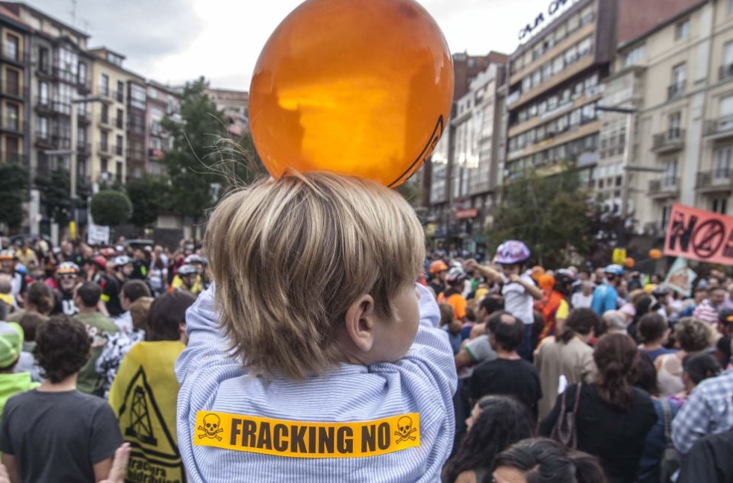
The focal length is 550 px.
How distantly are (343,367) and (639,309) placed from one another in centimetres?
808

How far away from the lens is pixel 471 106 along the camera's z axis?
68.2m

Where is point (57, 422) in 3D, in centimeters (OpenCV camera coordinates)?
(-146, 85, 245)

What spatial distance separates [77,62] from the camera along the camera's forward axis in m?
52.2

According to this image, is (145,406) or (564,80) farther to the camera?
(564,80)

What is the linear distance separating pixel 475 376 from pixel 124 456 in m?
3.16

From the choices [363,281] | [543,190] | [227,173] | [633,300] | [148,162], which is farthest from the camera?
[148,162]

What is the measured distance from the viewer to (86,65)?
176ft

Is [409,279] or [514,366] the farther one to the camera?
[514,366]

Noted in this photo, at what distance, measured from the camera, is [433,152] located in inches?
61.5

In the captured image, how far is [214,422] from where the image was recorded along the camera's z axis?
0.98 metres

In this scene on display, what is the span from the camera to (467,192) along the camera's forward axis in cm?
6692

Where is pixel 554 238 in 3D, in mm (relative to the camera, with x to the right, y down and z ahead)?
(8980, -112, 27027)

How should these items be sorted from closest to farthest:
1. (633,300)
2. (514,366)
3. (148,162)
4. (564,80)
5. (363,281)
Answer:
(363,281), (514,366), (633,300), (564,80), (148,162)

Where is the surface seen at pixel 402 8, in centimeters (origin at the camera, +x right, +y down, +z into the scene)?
(8, -54, 132)

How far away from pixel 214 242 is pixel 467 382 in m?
4.03

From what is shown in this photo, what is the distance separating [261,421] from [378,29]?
90cm

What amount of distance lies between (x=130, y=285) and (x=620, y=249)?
15634 mm

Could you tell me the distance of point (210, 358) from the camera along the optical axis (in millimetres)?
1129

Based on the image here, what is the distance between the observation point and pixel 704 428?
3.35 m

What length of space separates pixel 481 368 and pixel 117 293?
676 centimetres

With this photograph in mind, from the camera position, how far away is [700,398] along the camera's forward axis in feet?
11.1

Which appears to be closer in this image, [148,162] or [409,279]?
[409,279]
